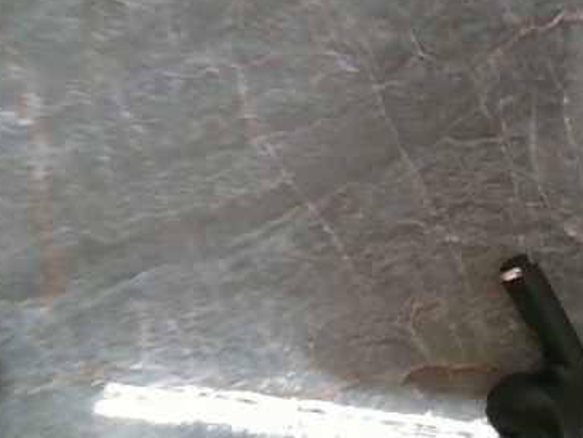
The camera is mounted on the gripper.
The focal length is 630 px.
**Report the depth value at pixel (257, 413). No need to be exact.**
11 centimeters.

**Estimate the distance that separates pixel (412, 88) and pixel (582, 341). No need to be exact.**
5 centimeters.

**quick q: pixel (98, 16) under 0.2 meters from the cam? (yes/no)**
Yes.

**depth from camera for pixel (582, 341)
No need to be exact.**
10 centimeters.

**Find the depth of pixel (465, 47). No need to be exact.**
9 centimeters.

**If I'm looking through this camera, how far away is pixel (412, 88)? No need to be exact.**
9 centimeters.

